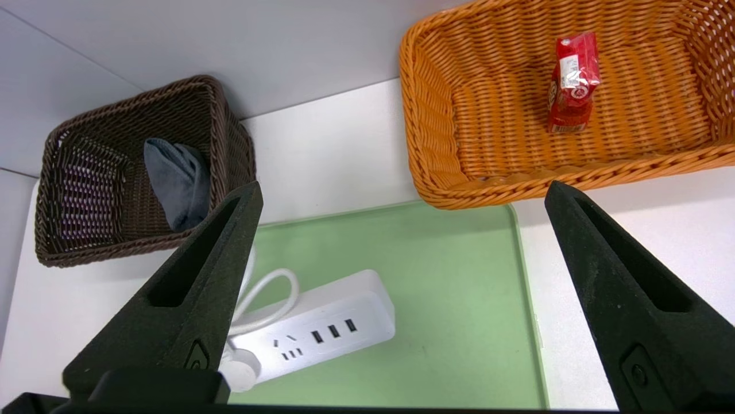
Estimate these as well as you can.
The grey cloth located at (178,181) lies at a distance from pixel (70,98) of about 6.7 in.
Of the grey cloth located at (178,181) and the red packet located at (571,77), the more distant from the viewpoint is the grey cloth.
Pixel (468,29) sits 14.6 in from the camera.
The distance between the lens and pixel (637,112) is 14.0 in.
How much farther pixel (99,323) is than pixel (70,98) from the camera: 3.2 in.
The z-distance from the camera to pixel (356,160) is 18.2 in.
